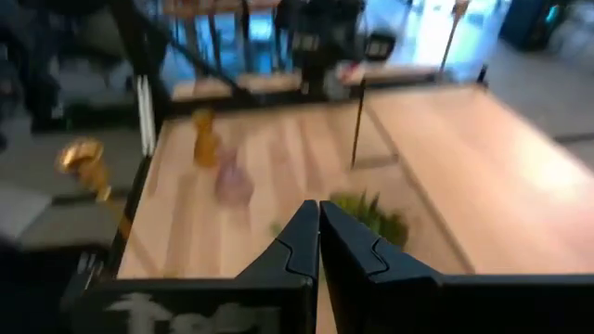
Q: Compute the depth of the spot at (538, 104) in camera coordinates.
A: 2.335 m
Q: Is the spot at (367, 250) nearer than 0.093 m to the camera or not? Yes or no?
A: yes
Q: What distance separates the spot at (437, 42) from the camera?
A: 3.170 m
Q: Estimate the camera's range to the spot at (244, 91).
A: 0.687 m
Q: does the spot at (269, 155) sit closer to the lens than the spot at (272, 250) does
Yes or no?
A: no
